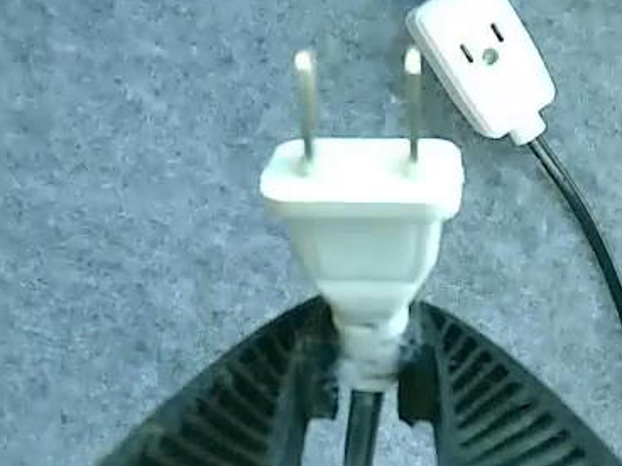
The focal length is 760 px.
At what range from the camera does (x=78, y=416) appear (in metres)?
0.264

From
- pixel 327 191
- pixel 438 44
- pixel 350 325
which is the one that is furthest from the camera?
pixel 438 44

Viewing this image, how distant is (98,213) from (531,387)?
0.182m

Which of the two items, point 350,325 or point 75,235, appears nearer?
point 350,325

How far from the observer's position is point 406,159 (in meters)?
0.099

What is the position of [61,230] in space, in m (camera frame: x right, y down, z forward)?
(-0.078, -0.001, 0.258)

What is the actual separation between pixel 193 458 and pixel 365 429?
3.9cm

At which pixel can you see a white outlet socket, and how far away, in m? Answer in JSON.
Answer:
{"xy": [484, 54], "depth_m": 0.231}

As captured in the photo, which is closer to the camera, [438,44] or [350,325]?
[350,325]

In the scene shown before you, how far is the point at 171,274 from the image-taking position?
0.258 m

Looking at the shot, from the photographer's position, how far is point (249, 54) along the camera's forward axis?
251 millimetres

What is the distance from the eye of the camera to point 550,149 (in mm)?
247

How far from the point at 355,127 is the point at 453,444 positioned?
0.167 meters

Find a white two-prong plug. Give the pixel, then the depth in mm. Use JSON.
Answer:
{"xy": [362, 203], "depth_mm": 96}

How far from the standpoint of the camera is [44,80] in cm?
25.3

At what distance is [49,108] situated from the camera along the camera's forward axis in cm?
25.4

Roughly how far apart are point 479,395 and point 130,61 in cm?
18.4

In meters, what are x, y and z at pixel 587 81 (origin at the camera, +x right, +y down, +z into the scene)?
(0.094, -0.052, 0.249)

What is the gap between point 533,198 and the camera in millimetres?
252
